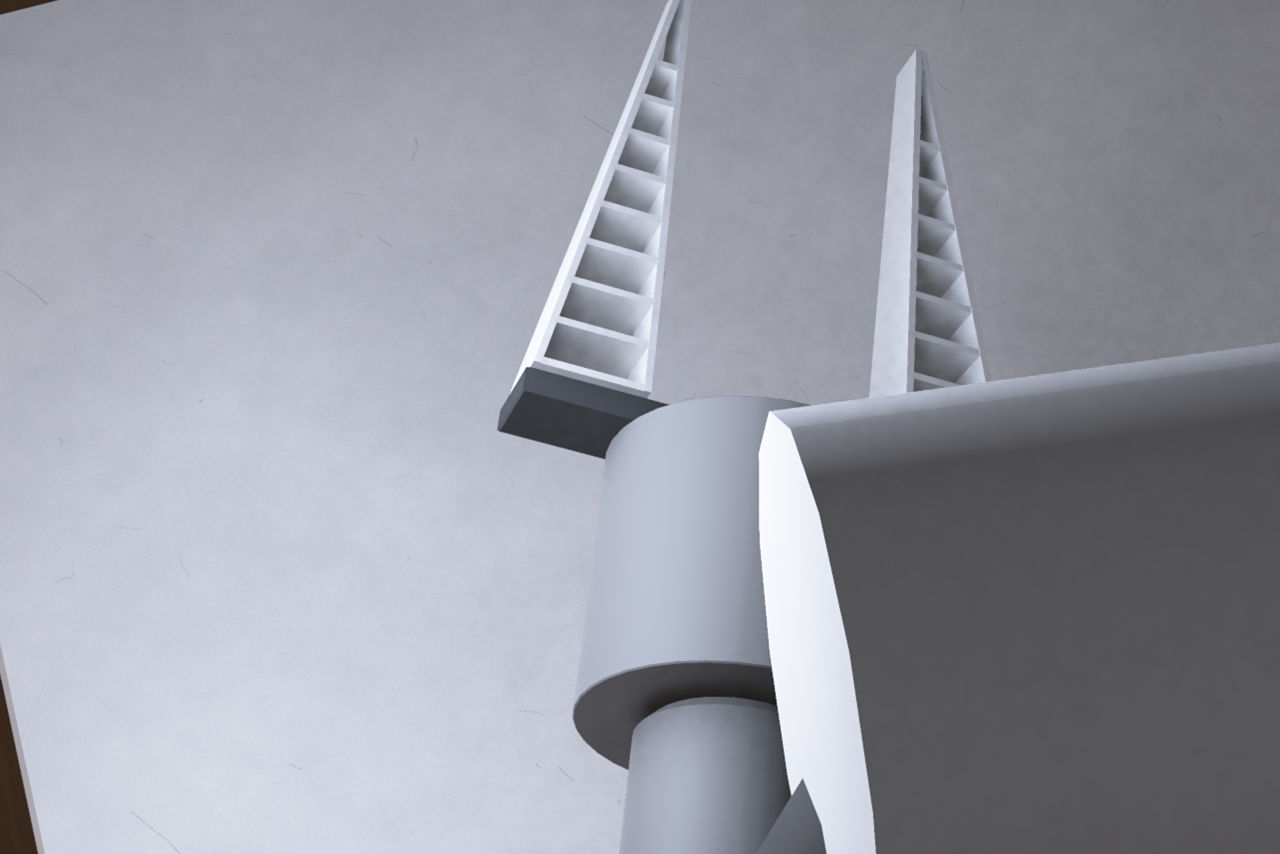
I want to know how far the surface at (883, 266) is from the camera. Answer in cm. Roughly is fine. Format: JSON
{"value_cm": 56}

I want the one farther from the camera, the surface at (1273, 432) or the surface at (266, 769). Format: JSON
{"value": "surface at (266, 769)"}

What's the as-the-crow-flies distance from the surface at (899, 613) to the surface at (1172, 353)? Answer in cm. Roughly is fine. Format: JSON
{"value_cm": 45}

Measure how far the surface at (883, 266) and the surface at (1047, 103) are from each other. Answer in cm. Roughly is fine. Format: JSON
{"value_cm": 24}

